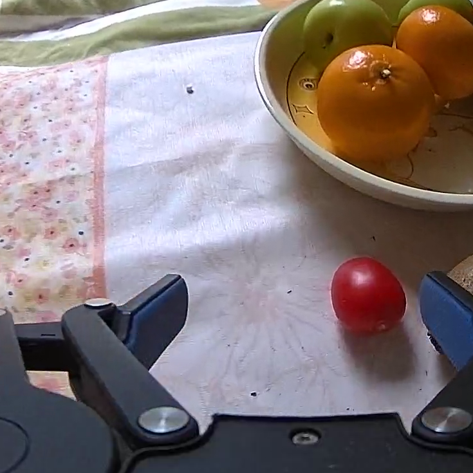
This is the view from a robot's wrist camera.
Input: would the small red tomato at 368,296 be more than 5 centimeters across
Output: No
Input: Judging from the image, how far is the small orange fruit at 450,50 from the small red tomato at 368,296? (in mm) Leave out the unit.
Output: 145
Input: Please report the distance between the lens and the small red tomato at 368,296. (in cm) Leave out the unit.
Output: 19.1
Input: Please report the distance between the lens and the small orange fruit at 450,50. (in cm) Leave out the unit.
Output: 25.3
